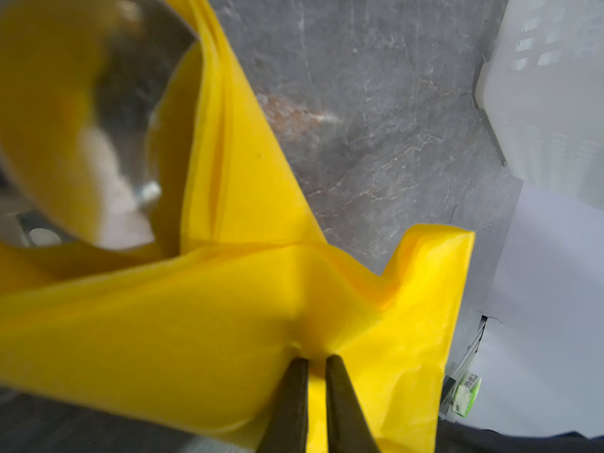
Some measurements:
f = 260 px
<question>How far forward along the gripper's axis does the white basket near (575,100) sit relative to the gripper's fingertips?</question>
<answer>Approx. 82 millimeters</answer>
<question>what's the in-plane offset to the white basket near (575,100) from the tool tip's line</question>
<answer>Right 138 millimeters / up 82 millimeters</answer>
